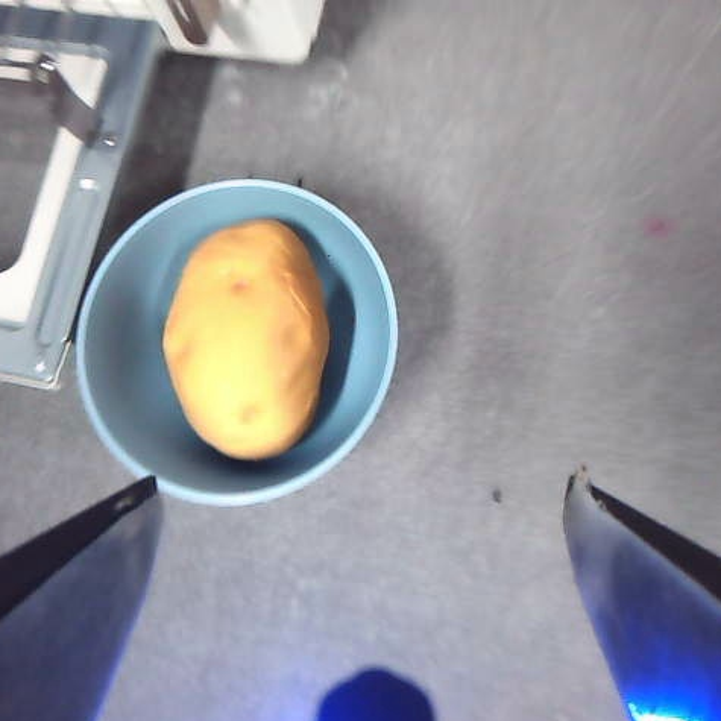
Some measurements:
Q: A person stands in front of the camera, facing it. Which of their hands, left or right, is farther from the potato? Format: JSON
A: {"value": "left"}
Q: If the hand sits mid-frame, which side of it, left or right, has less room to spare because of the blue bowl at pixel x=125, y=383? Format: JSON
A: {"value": "left"}
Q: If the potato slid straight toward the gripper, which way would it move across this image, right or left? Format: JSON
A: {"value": "right"}
